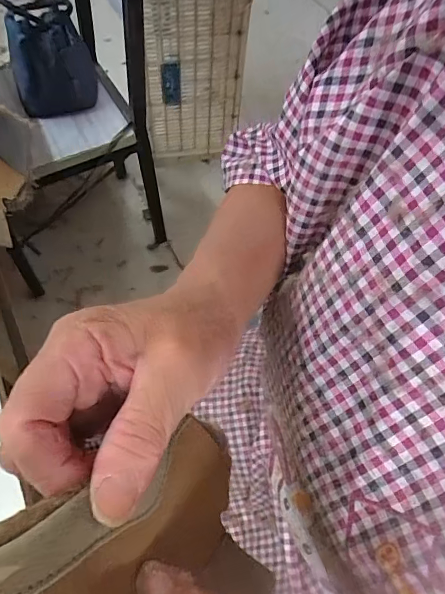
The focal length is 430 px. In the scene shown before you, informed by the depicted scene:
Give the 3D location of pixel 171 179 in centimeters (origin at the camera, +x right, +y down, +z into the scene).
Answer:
(-17.8, -40.4, 144.9)

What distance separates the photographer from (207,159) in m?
1.422

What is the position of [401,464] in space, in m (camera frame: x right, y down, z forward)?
(0.091, 0.085, 0.222)

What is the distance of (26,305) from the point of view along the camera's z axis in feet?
3.478

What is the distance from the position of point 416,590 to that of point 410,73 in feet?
0.812

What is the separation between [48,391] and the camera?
0.505 feet

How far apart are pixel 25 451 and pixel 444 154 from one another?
21.4 cm

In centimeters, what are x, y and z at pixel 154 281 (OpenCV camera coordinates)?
(-19.5, -4.4, 119.5)

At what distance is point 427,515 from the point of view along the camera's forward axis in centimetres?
20.8

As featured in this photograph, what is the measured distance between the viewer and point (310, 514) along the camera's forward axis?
265 mm

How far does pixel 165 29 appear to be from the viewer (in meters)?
1.089

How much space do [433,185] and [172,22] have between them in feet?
3.648

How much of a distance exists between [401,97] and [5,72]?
109.0 cm

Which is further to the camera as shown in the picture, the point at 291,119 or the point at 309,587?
the point at 309,587

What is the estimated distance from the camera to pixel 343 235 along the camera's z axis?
240 millimetres

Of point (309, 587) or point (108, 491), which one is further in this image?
point (309, 587)

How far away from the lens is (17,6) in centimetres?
83.4

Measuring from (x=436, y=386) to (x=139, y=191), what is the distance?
123.3 cm

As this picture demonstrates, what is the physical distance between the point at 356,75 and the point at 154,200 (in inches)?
36.13

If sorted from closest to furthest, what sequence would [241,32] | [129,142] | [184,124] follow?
[129,142], [241,32], [184,124]

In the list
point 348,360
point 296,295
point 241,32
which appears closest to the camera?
point 348,360

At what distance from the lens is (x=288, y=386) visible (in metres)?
0.278
